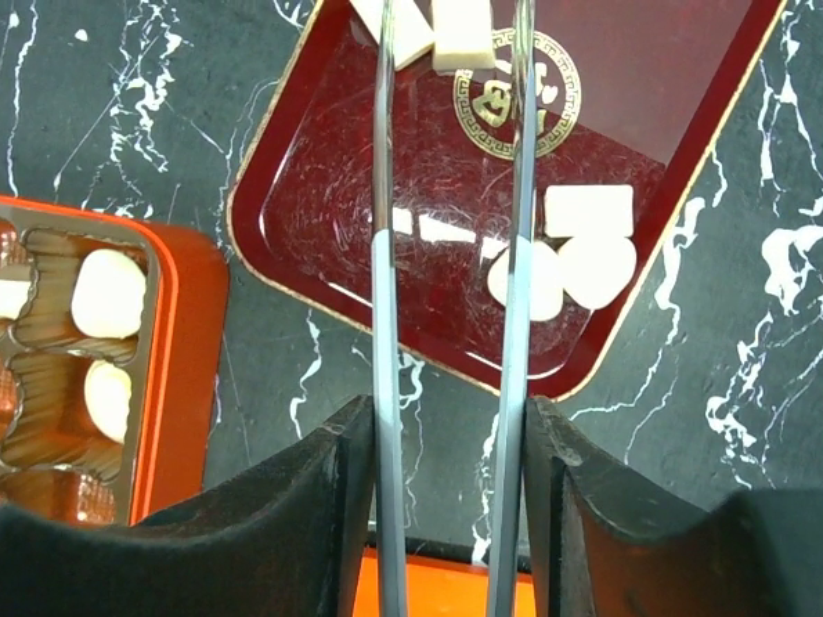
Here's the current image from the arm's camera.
Prompt: Where would you grab the orange compartmented box at 20,401, its right or left side, to pull it out toward the nearest side edge of the image?
Response: Left.

Prompt: If the camera panned left, would the dark red tray at 648,65's distance from the centre of the view grow?
Response: Yes.

Prompt: If the arm reached for the image centre instead of the orange compartmented box at 20,401, which way would it need to shift to reach the orange compartmented box at 20,401, left or right?
Response: Left.

